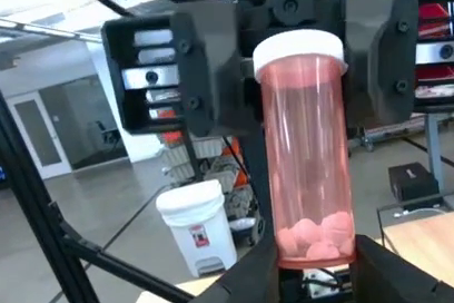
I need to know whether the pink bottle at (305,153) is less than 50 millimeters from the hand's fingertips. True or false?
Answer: True.
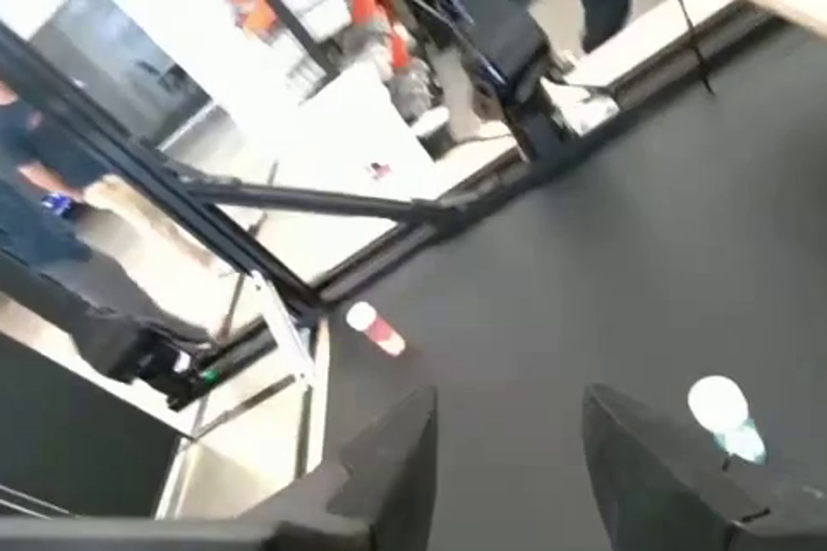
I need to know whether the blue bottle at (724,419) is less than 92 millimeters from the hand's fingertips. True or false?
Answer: False.
